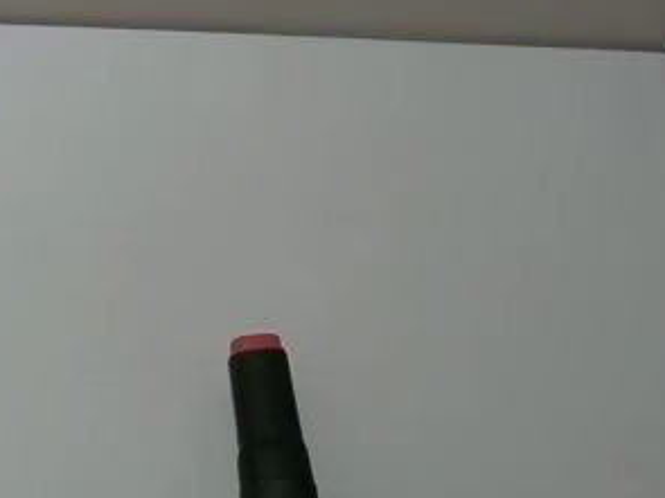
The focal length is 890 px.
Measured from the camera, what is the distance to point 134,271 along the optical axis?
0.727 feet

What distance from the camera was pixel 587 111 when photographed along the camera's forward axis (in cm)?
27.2

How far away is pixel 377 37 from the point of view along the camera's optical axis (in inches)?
11.66

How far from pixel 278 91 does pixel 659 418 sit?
13.6 cm

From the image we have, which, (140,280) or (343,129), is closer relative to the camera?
(140,280)

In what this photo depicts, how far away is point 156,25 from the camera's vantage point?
0.947 ft

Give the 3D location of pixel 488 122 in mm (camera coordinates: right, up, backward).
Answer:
(44, 36, -266)

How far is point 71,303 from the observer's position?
0.21 meters

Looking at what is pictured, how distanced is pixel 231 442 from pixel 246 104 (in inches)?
4.24

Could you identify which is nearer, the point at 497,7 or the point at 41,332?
the point at 41,332

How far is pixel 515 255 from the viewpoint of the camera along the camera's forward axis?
0.24m

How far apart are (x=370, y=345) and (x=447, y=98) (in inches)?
3.53

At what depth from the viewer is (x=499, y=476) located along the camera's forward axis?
199 millimetres

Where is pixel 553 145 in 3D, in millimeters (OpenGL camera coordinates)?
(62, 29, -263)

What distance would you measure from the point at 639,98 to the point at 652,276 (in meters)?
0.07

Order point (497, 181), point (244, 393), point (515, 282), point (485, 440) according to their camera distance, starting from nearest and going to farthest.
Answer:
point (244, 393), point (485, 440), point (515, 282), point (497, 181)

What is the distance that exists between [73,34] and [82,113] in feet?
0.12

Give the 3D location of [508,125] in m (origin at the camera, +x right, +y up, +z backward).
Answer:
(0.050, 0.035, -0.266)

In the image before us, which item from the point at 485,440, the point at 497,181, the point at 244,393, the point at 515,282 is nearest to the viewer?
the point at 244,393

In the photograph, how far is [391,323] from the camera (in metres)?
0.22

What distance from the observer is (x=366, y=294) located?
0.23m

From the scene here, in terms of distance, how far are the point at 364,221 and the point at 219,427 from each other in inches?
2.80
